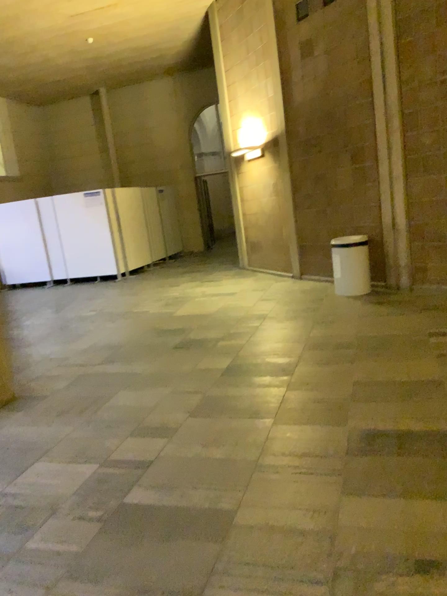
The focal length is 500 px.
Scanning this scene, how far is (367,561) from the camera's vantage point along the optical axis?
6.14 feet

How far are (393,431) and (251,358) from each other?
1.75m

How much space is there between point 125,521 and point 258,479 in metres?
0.67

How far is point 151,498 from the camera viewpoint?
246 centimetres

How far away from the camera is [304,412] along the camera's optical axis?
10.5ft

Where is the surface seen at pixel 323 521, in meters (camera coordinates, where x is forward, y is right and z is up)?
(2.12, 0.43, -0.98)

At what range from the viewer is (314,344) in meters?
4.55

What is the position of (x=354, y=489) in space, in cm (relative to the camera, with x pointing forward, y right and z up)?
(231, 61, -92)

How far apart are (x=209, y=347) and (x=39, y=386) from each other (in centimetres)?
159

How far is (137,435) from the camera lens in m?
3.17

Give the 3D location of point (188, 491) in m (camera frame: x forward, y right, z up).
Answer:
(2.48, -0.17, -1.00)

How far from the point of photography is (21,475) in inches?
112

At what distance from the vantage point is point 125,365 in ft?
15.1

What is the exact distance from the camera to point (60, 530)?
2.29 m

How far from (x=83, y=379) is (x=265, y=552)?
2.75m

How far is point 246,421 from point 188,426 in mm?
379

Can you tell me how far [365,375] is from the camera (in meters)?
3.70

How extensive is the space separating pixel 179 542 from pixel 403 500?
0.99m
